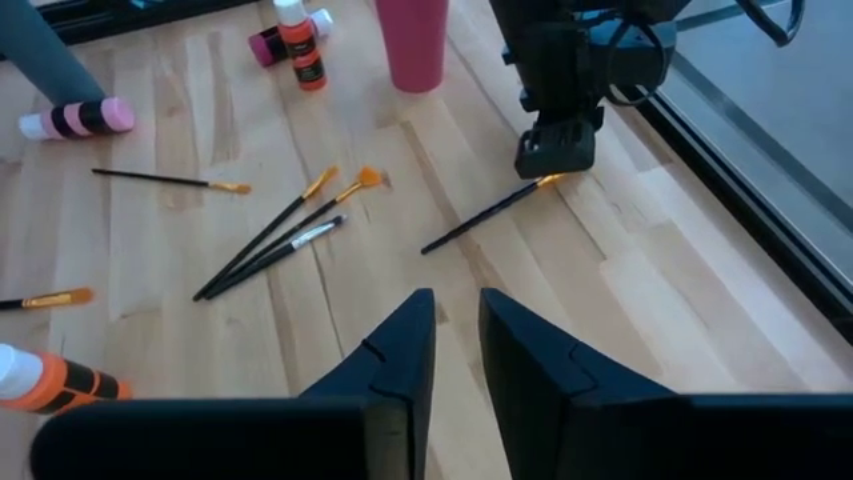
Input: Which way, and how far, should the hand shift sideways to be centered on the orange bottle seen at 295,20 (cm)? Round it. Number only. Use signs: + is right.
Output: -14
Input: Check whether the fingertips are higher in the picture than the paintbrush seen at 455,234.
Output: no
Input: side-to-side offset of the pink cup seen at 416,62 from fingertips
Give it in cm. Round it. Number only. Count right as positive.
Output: -2
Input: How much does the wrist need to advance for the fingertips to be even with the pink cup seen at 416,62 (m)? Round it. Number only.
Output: 0.39
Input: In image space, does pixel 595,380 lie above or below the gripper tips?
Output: below
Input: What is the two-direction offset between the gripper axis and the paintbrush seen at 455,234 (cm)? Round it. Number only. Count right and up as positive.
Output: [2, -8]
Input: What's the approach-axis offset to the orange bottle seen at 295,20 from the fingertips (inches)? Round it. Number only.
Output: 15
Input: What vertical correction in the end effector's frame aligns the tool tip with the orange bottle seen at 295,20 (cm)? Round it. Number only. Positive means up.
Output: 11
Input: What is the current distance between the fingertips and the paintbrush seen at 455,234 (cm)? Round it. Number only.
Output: 27
